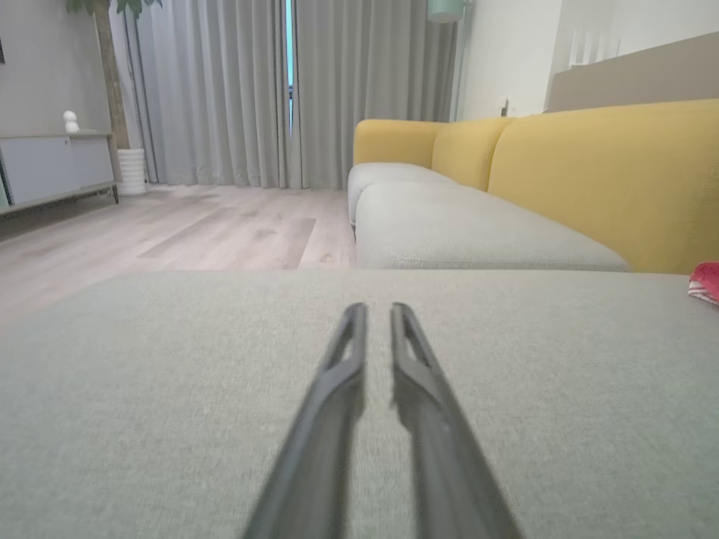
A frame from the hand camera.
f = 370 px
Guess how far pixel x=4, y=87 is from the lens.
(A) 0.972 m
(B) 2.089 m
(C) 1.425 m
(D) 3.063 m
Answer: (B)
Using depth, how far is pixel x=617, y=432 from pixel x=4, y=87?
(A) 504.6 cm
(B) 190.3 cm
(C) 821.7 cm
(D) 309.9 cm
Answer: (D)
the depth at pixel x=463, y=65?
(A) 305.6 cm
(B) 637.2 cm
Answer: (A)
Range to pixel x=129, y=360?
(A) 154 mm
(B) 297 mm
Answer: (B)
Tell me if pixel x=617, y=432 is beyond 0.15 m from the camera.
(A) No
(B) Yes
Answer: (B)
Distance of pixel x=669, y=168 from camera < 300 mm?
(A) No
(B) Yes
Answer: (A)
